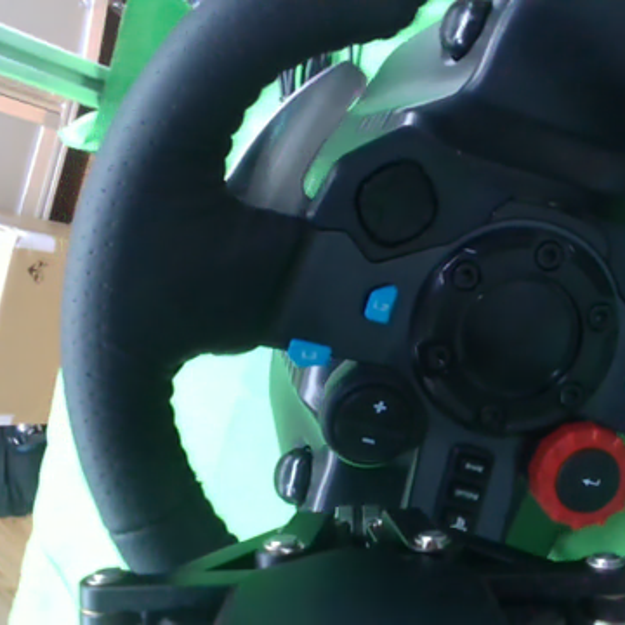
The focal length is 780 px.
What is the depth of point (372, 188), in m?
0.239
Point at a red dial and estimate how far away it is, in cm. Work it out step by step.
Location: (580, 469)
Edges: (540, 506), (624, 443)
Apparent size = sqrt((624 - 540)^2 + (506 - 443)^2) = 105 px
Physical size ≈ 3.5 cm
Depth = focal length * physical size / apparent size = 780 * 3.5 / 105 = 26.0 cm
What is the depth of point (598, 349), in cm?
26.3
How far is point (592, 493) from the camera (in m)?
0.261
